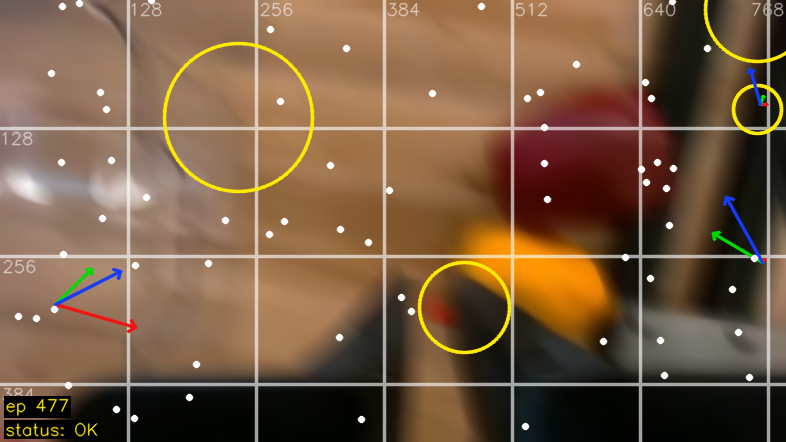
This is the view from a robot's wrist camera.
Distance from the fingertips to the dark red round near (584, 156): 12cm.
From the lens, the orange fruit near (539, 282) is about 20cm away.
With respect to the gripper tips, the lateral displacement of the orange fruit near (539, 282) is 6cm to the right.
